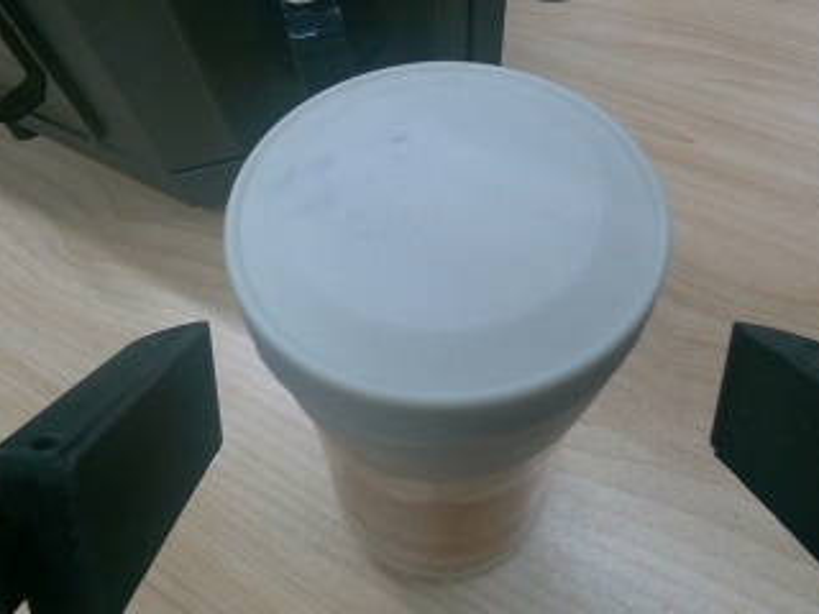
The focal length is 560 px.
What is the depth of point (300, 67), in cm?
15.2
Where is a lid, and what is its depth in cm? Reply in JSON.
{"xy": [449, 218], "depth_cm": 6.3}
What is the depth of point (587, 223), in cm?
6.2
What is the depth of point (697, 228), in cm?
21.9
